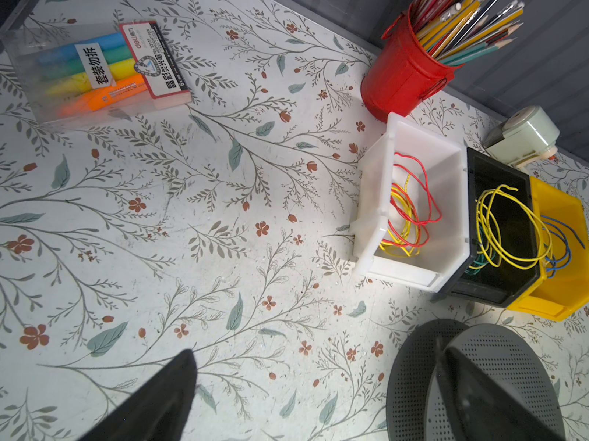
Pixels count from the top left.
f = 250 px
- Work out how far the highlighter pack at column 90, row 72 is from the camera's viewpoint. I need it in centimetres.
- 27.3 centimetres or so.
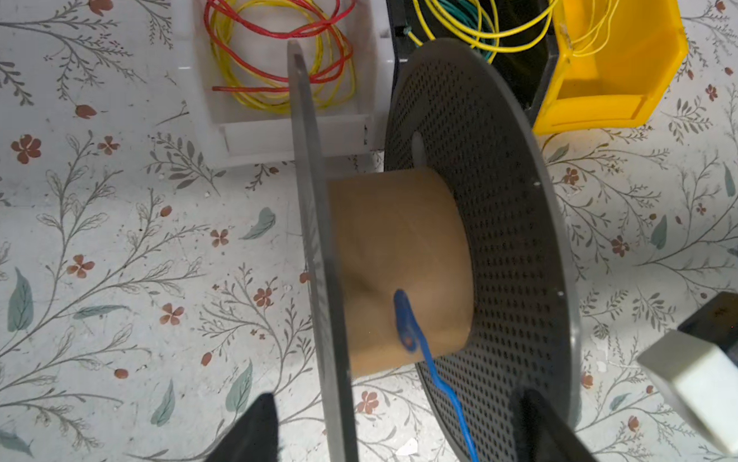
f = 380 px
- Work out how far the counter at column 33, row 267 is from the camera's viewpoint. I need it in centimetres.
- 25.4 centimetres or so.
